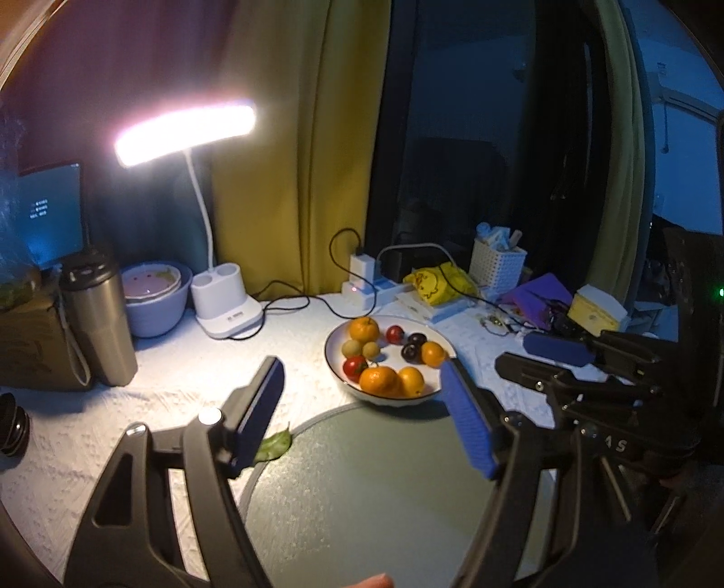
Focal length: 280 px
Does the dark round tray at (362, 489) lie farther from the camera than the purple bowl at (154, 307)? no
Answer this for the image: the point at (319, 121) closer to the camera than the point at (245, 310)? yes
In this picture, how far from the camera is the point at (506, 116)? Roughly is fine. around 64 cm
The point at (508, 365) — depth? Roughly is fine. around 15 cm
